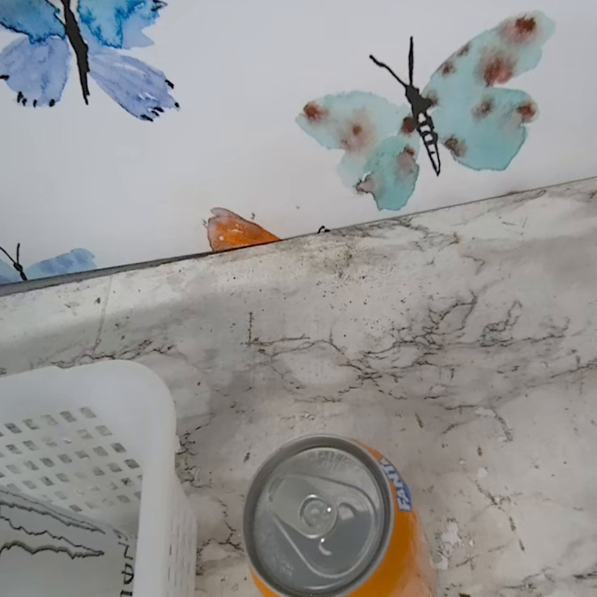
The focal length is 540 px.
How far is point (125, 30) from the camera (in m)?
0.310
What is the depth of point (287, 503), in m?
0.190
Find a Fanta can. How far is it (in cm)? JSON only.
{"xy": [347, 543], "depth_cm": 18.0}
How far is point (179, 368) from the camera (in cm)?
37.6
